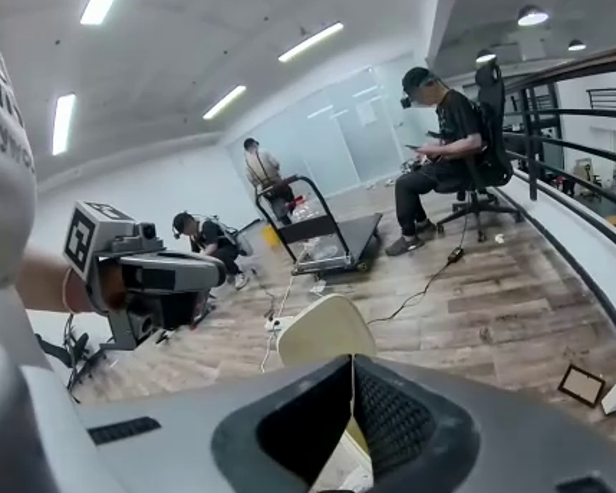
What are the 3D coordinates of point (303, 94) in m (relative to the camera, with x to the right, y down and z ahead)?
(-0.220, -3.399, 4.365)

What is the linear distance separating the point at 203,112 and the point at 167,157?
1.468 m

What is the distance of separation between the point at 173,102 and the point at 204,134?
3.541 feet

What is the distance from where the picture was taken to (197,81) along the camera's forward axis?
404.5 cm

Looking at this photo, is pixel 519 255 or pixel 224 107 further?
pixel 224 107

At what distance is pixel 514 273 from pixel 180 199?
588.2cm

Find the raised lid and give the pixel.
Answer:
(323, 329)

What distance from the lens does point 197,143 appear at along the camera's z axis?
5.451m

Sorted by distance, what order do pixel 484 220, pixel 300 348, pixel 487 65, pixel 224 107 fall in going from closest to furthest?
pixel 300 348
pixel 487 65
pixel 484 220
pixel 224 107

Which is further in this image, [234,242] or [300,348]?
[234,242]

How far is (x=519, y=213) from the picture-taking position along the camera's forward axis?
3.739 feet

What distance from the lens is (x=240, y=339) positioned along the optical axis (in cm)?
158.9

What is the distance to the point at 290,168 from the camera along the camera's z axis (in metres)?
5.407

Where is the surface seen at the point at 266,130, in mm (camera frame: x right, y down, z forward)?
(-1118, -2879, 5153)

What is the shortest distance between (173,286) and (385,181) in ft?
14.729

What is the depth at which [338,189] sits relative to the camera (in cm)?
517.0

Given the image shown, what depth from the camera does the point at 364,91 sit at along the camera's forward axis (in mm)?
3863

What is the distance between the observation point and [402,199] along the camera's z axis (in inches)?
57.02
